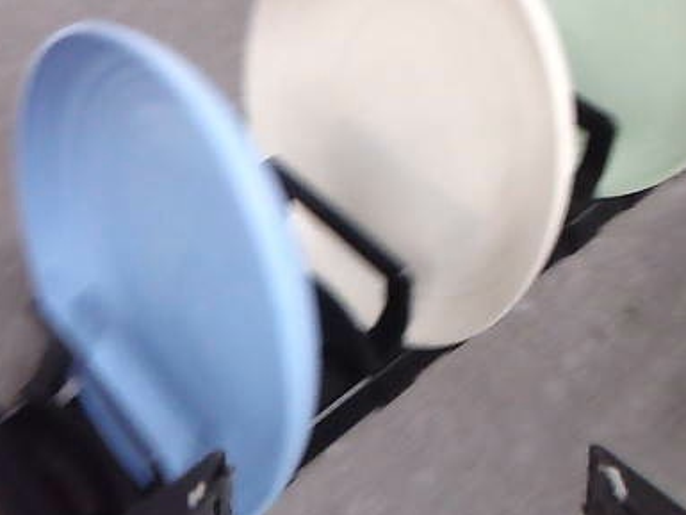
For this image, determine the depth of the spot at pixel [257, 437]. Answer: I'd say 0.335 m.
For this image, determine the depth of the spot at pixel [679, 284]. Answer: I'd say 0.438 m.
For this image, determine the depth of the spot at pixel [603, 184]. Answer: I'd say 0.445 m.
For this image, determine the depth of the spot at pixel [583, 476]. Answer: I'd say 0.372 m.
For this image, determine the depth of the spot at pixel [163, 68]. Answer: I'd say 0.266 m.
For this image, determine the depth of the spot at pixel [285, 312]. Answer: I'd say 0.259 m.
